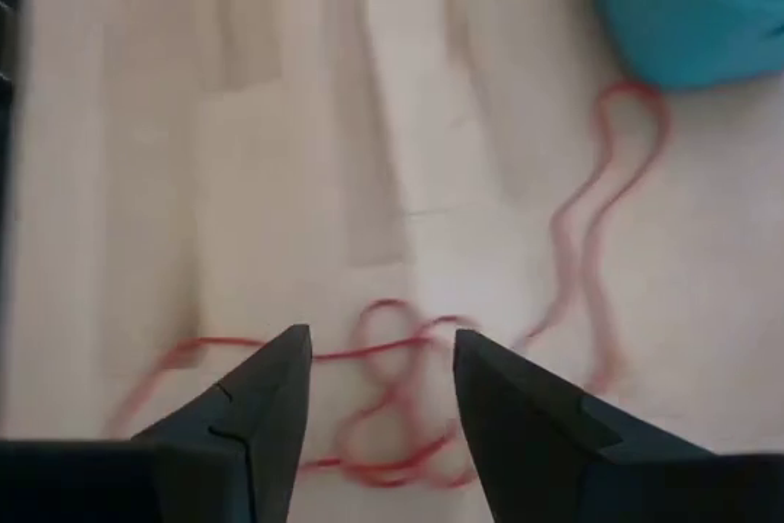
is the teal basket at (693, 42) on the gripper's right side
Yes
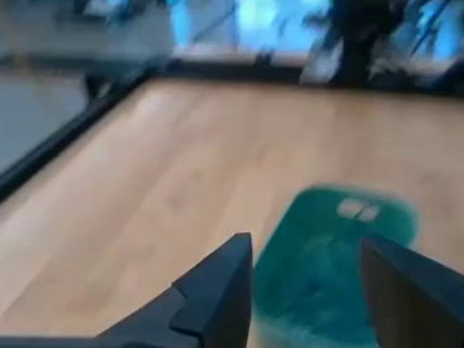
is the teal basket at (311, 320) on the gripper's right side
Yes
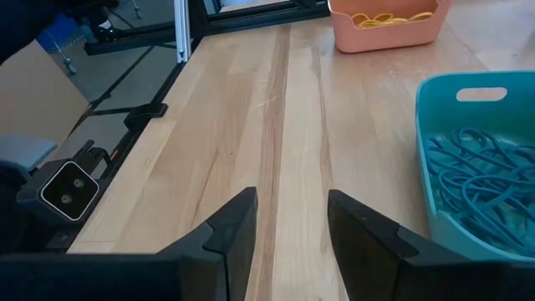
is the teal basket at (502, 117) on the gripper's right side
Yes
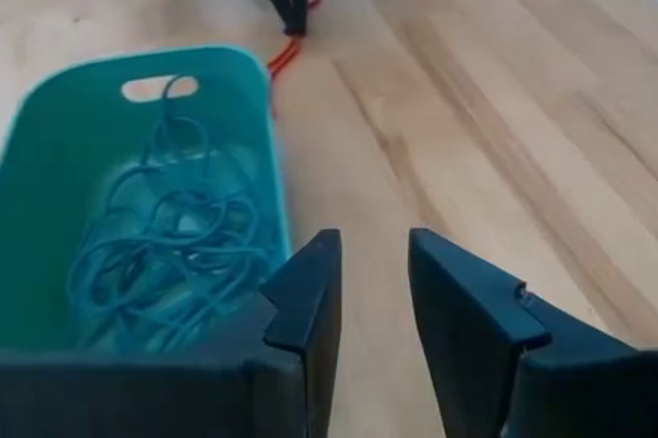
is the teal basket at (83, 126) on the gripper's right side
No
